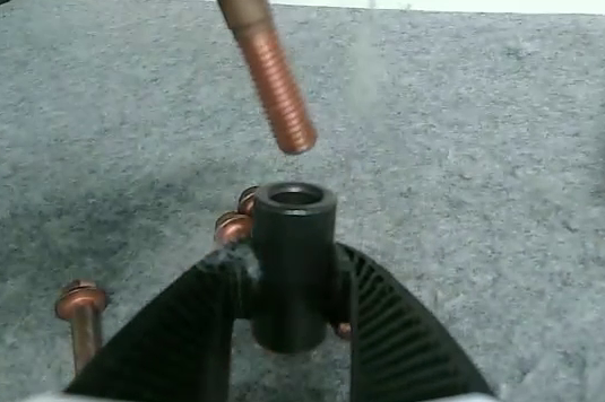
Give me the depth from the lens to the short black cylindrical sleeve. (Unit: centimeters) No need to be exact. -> 11
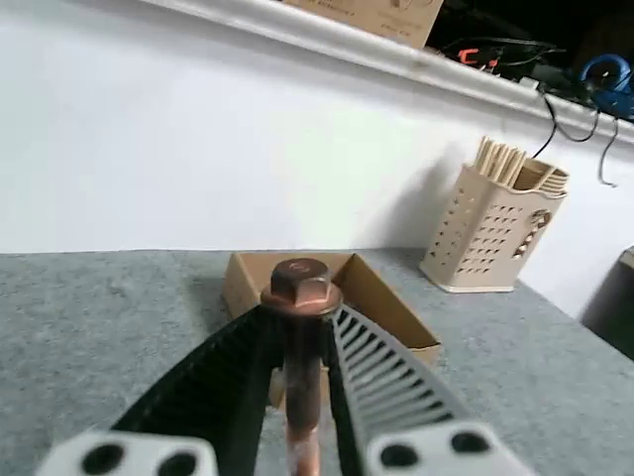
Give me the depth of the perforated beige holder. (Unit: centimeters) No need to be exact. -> 62
